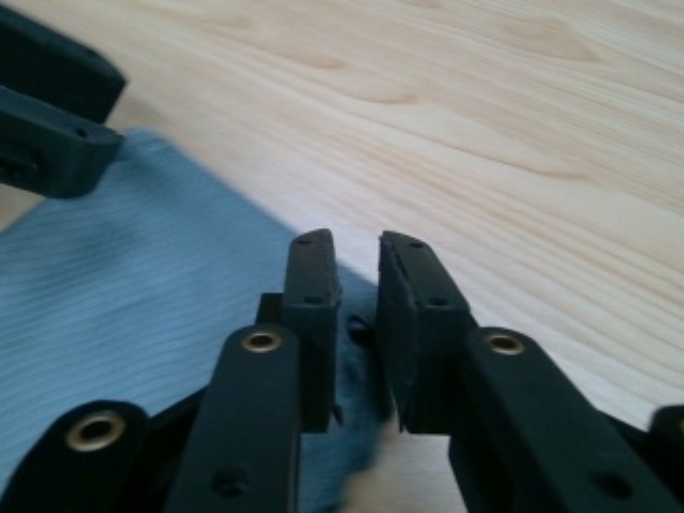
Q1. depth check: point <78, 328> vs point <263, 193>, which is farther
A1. Point <263, 193>

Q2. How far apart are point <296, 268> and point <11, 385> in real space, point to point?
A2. 9.1 centimeters

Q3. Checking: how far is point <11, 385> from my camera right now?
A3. 11.6 centimeters

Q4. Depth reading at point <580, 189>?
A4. 15.4 centimeters

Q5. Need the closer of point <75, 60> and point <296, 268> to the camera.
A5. Point <296, 268>

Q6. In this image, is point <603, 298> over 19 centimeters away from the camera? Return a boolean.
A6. False

